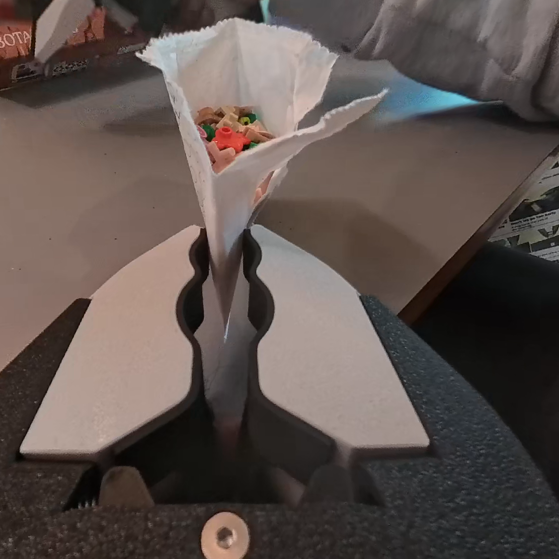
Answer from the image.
| the point at 144,127 observed depth | 27.7 centimetres |
| the point at 185,281 observed depth | 9.8 centimetres |
| the point at 294,12 camera range | 27.3 centimetres |
| depth at the point at 156,467 | 7.0 centimetres |
| the point at 185,281 ↔ the point at 294,12 distance | 25.6 centimetres |
